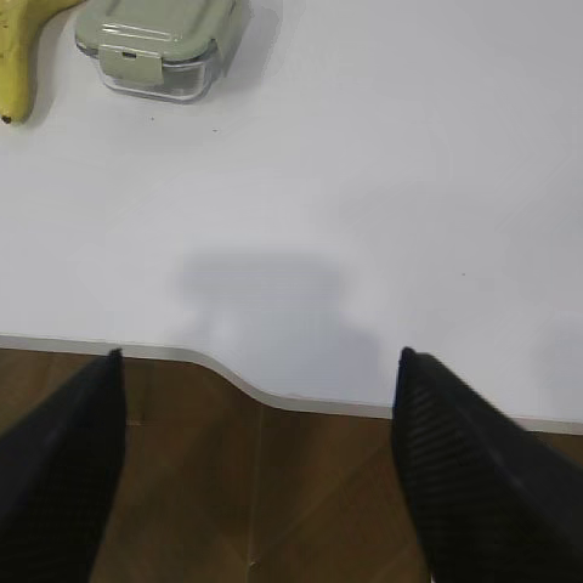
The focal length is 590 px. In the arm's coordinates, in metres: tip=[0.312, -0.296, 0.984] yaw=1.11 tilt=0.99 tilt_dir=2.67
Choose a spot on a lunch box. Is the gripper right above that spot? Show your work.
Lunch box: pixel (162, 41)
Going straight down, the gripper lands at: (249, 542)
Gap right in the image ≈ -0.058 m
Gap up in the image ≈ 0.310 m
Image right, in the arm's axes = (cos(yaw), sin(yaw)) = (cos(1.11), sin(1.11)) = (0.445, 0.896)
Image up, in the arm's axes = (-sin(yaw), cos(yaw)) = (-0.896, 0.445)
Move = gap right * image right + gap up * image up = -0.058 * (0.445, 0.896) + 0.310 * (-0.896, 0.445) = (-0.304, 0.086) m
New position = tip + move = (0.312, -0.296) + (-0.304, 0.086) = (0.008, -0.210) m
Distance to move = sqrt((-0.304)^2 + 0.086^2) = 0.316 m
Lined up (within 0.02 m)? 0.316 >= 0.02, so no
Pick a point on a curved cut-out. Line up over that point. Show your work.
Curved cut-out: pixel (261, 394)
Going straight down, the gripper lands at: (249, 542)
Gap right in the image ≈ 0.007 m
Gap up in the image ≈ 0.077 m
Image right, in the arm's axes = (cos(yaw), sin(yaw)) = (cos(1.11), sin(1.11)) = (0.445, 0.896)
Image up, in the arm's axes = (-sin(yaw), cos(yaw)) = (-0.896, 0.445)
Move = gap right * image right + gap up * image up = 0.007 * (0.445, 0.896) + 0.077 * (-0.896, 0.445) = (-0.066, 0.041) m
New position = tip + move = (0.312, -0.296) + (-0.066, 0.041) = (0.246, -0.255) m
Distance to move = sqrt((-0.066)^2 + 0.041^2) = 0.078 m
Lined up before the move (within 0.02 m)? 0.078 >= 0.02, so no
